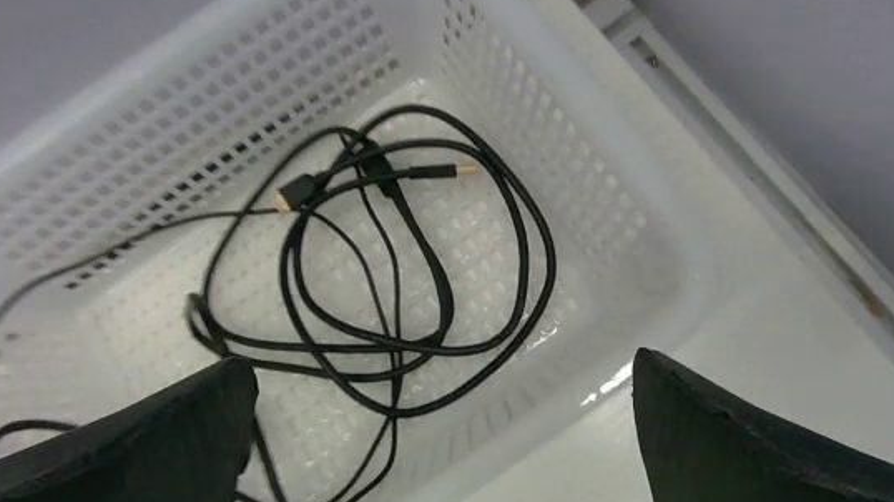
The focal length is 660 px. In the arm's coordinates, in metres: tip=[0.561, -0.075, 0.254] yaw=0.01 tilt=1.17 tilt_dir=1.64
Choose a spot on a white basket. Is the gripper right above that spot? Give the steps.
White basket: pixel (381, 14)
Spot straight below the gripper: (499, 422)
Gap right in the image ≈ -0.063 m
Gap up in the image ≈ 0.232 m
Image right, in the arm's axes = (cos(yaw), sin(yaw)) = (cos(0.01), sin(0.01)) = (1.000, 0.010)
Image up, in the arm's axes = (-sin(yaw), cos(yaw)) = (-0.010, 1.000)
Move = gap right · image right + gap up · image up = -0.063 · (1.000, 0.010) + 0.232 · (-0.010, 1.000) = (-0.065, 0.231) m
Goal = tip + move = (0.561, -0.075) + (-0.065, 0.231) = (0.496, 0.156) m
Distance to move = √((-0.065)² + 0.231²) = 0.240 m
Lined up (within 0.02 m)? 0.240 ≥ 0.02, so no
